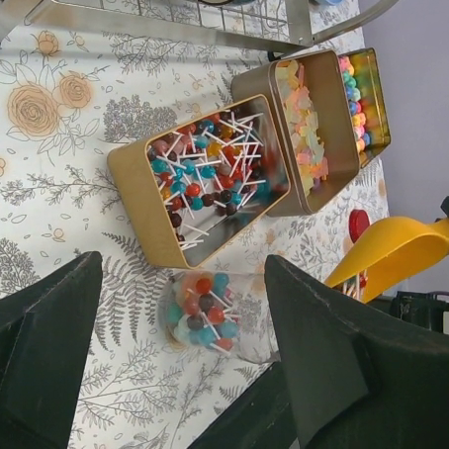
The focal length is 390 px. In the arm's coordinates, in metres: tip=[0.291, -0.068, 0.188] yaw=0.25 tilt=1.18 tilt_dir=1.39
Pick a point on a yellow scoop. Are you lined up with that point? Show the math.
Yellow scoop: at (399, 246)
Going straight down, the gripper lands at: (9, 261)
Offset right in the image ~ 0.209 m
Offset up in the image ~ 0.013 m
Image right, in the arm's axes = (cos(yaw), sin(yaw)) = (cos(0.25), sin(0.25)) = (0.969, 0.247)
Image up, in the arm's axes = (-sin(yaw), cos(yaw)) = (-0.247, 0.969)
Move = offset right * image right + offset up * image up = 0.209 * (0.969, 0.247) + 0.013 * (-0.247, 0.969) = (0.199, 0.064) m
Target = tip + move = (0.291, -0.068) + (0.199, 0.064) = (0.490, -0.004) m
Length of the move = sqrt(0.199**2 + 0.064**2) = 0.209 m
Lined up (within 0.02 m)? 0.209 >= 0.02, so no
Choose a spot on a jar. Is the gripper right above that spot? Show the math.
Jar: at (217, 311)
Going straight down, the gripper lands at: (9, 261)
Offset right in the image ~ 0.153 m
Offset up in the image ~ -0.040 m
Image right, in the arm's axes = (cos(yaw), sin(yaw)) = (cos(0.25), sin(0.25)) = (0.969, 0.247)
Image up, in the arm's axes = (-sin(yaw), cos(yaw)) = (-0.247, 0.969)
Move = offset right * image right + offset up * image up = 0.153 * (0.969, 0.247) + (-0.040) * (-0.247, 0.969) = (0.158, -0.001) m
Target = tip + move = (0.291, -0.068) + (0.158, -0.001) = (0.449, -0.069) m
Length of the move = sqrt(0.158**2 + (-0.001)**2) = 0.158 m
Lined up (within 0.02 m)? 0.158 >= 0.02, so no
